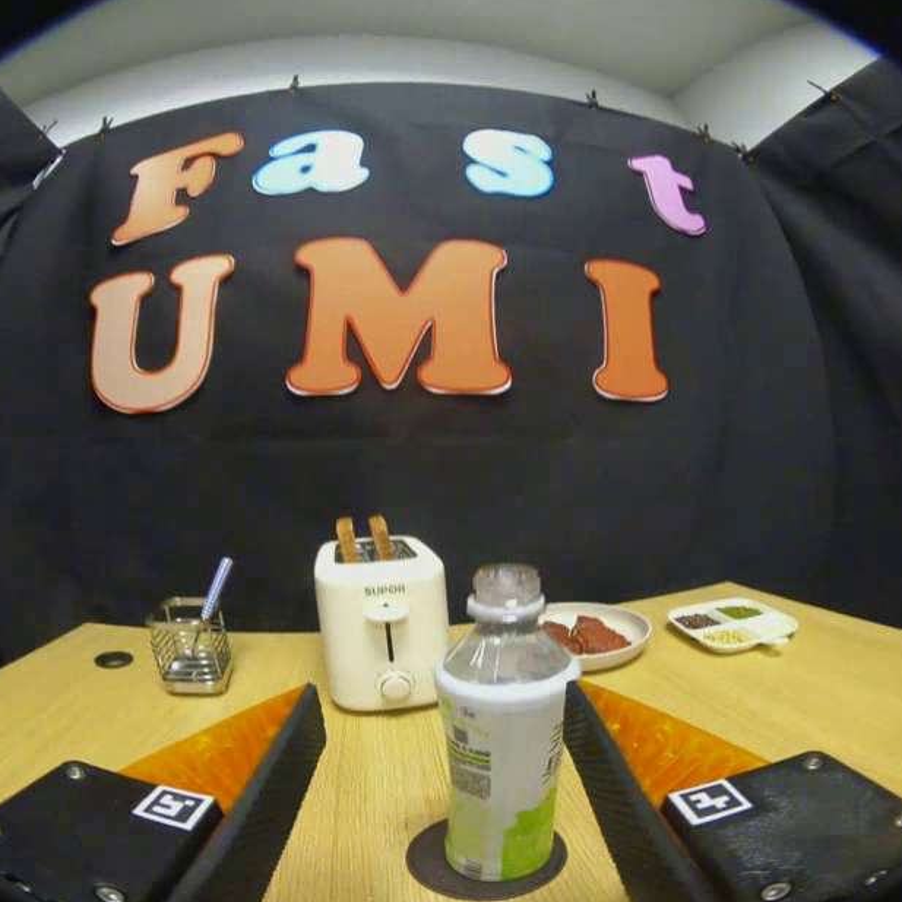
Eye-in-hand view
Input: depth of the white toaster seen at <377, 594>
Roughly is fine.
Output: 38 centimetres
Input: What's the minimum gripper opening that fits around the white toaster seen at <377, 594>? Roughly is fine.
Output: 11 centimetres
